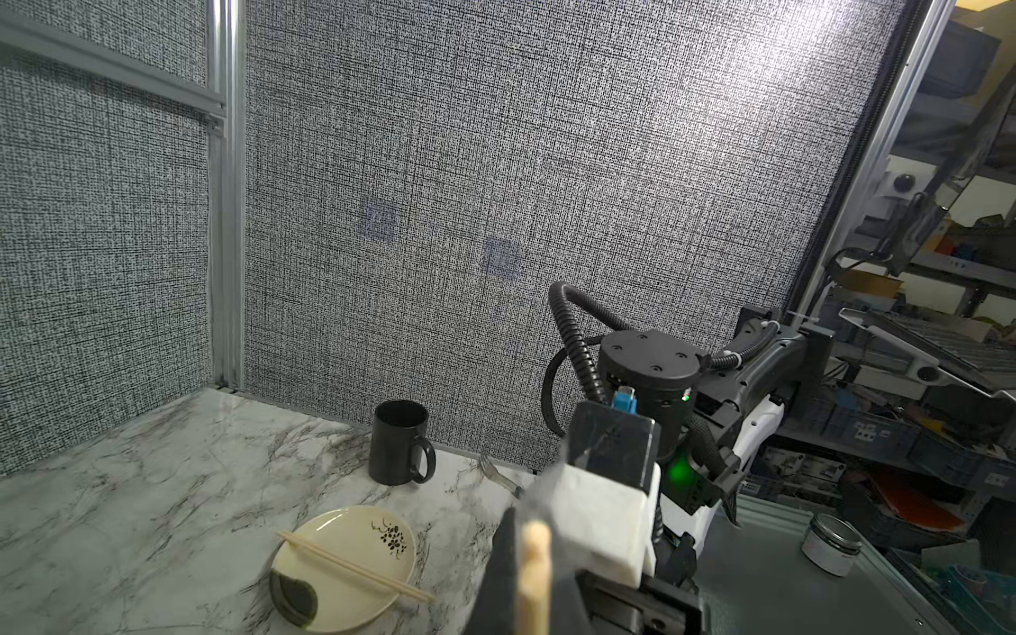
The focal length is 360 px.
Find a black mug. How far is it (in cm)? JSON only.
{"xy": [400, 417], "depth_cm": 56.3}
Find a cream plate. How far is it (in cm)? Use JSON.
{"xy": [329, 600], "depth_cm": 36.8}
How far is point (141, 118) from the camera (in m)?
0.51
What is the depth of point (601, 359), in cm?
20.2
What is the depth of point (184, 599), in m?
0.34
